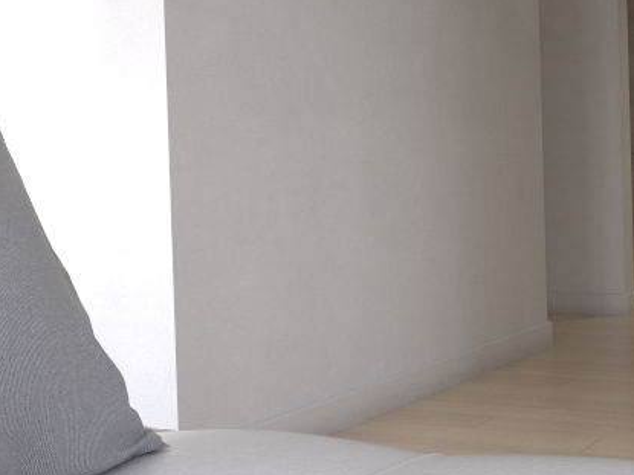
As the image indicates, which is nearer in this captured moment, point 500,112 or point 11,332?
point 11,332

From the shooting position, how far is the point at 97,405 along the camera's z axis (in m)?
1.52

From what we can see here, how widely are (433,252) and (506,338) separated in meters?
0.69

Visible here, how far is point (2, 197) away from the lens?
1.52m

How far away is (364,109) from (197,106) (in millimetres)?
887

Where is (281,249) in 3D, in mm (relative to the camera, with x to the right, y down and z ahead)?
(-95, 32, 3644)

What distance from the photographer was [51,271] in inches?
59.8

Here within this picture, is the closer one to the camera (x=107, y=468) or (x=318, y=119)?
(x=107, y=468)

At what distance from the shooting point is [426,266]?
4.45m

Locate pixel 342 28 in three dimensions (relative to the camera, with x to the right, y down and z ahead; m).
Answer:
(0.08, -0.61, 3.94)

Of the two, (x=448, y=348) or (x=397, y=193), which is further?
(x=448, y=348)

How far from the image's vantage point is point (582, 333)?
5.78m

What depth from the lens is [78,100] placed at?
130 inches

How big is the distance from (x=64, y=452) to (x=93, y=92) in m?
1.93

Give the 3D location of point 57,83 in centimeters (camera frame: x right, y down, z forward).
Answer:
(-65, -38, 334)

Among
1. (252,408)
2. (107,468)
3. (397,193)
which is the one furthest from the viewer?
(397,193)

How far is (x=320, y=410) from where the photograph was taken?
3800mm

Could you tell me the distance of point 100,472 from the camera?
60.7 inches

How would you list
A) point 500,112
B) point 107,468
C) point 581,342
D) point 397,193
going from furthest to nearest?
1. point 581,342
2. point 500,112
3. point 397,193
4. point 107,468

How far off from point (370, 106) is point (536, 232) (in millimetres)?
1482

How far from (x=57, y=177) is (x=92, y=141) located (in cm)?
14

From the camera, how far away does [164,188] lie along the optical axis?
320 centimetres

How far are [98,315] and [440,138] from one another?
1637 millimetres
